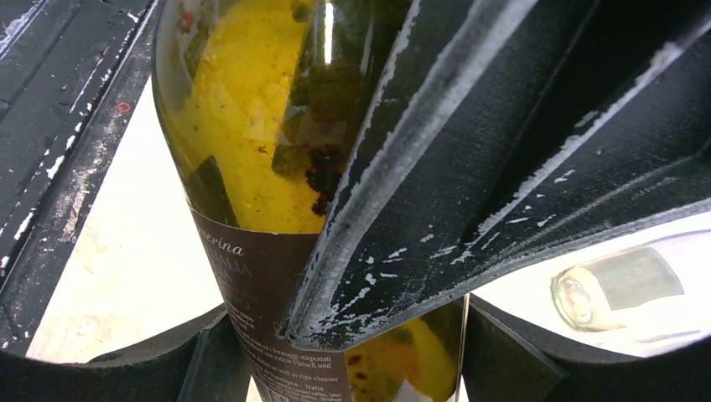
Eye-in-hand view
From where the picture was taken, the spot at pixel [225, 326] is about 9.9 centimetres away.
From where the picture was taken, the spot at pixel [549, 369] is about 6.8 centimetres away.
From where the picture was taken, the spot at pixel [692, 159] is about 5.3 centimetres away.
